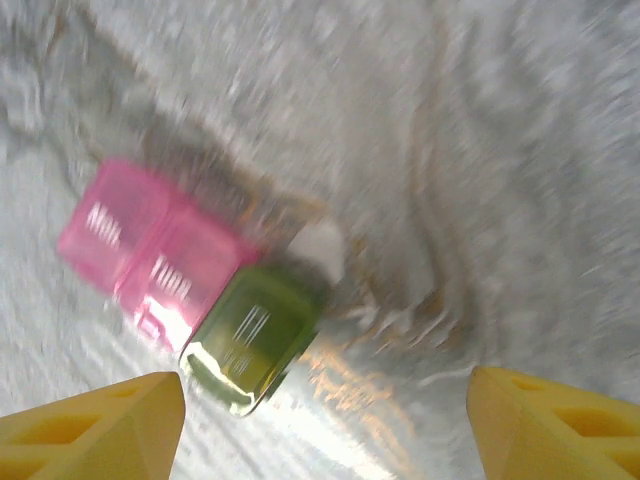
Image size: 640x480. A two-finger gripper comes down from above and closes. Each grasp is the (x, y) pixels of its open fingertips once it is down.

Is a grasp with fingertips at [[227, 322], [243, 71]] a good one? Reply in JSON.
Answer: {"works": false, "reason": "finger_hits_object"}

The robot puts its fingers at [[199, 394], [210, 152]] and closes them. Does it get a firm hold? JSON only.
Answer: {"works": true}

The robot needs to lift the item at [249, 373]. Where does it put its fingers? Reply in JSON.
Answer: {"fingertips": [[155, 343], [259, 196]]}

